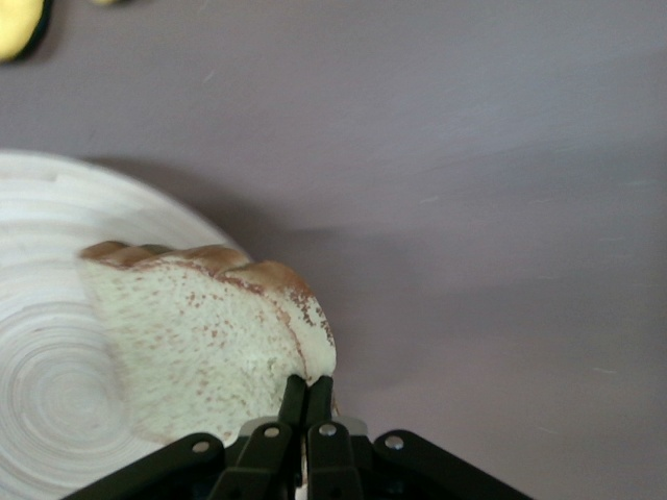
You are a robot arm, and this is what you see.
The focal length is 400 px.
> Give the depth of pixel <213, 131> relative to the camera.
0.238 m
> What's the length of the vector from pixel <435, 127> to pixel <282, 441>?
0.197 m
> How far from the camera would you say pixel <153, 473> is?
0.098 m
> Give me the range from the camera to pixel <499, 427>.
0.280 m
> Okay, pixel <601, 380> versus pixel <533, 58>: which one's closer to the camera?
pixel <533, 58>
